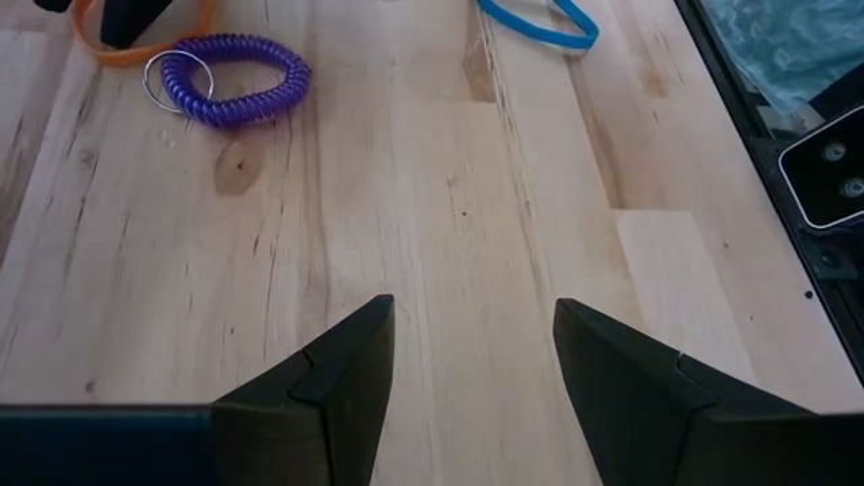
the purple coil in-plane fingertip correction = Left 0.098 m, up 0.071 m
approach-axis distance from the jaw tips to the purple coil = 0.099 m
